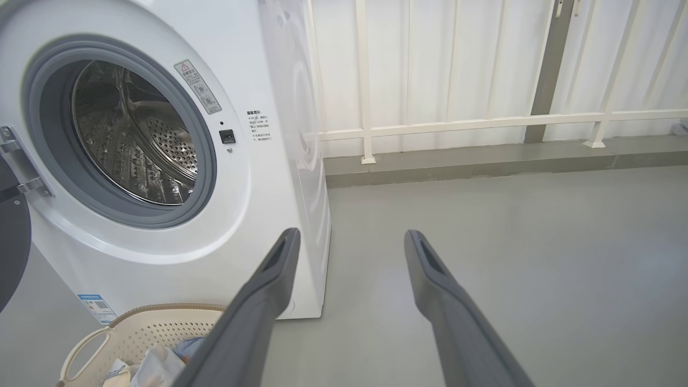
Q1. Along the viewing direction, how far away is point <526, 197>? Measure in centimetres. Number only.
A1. 102.7

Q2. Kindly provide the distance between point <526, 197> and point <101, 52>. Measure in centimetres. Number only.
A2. 127.2

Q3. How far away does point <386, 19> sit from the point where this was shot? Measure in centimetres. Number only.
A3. 107.0

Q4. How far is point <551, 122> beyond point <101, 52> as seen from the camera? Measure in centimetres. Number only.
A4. 84.0

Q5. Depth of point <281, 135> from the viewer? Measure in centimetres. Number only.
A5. 39.3

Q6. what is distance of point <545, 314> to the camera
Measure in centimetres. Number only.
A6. 57.2

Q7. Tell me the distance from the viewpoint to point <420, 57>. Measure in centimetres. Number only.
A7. 113.2

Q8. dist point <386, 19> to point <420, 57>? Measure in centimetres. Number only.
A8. 21.2

